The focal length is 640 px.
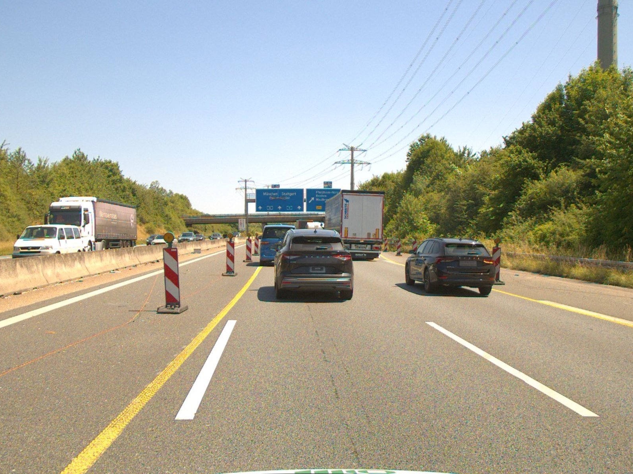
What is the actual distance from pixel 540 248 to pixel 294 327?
28.4 m

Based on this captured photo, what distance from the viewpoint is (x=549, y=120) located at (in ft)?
153

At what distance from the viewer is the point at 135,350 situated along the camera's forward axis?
8.33 m

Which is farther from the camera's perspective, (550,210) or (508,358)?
(550,210)

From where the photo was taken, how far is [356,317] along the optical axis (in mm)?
11853

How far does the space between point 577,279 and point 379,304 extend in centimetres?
1312

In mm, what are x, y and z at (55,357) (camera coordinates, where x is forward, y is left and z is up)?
(7826, 3208, -1413)

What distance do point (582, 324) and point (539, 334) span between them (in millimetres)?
1650

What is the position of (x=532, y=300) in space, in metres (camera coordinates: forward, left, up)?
(15.79, -5.32, -1.49)

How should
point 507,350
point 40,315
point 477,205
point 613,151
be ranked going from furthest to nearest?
point 477,205 → point 613,151 → point 40,315 → point 507,350

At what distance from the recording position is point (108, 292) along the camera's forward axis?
16.1 meters

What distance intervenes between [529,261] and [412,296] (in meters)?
16.3

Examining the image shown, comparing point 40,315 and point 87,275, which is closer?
point 40,315

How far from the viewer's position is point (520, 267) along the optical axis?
1234 inches

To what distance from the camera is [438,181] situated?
74620 mm

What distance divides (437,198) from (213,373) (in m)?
59.4

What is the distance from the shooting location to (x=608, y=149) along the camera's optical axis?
3054 centimetres

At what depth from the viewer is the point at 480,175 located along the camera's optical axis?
5668 centimetres

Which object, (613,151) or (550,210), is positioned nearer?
(613,151)

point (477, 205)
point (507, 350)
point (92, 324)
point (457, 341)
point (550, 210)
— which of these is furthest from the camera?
point (477, 205)

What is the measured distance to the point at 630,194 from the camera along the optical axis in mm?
27935

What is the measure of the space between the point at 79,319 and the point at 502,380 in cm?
736

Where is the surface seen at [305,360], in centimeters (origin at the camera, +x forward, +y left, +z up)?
(772, 14, -143)
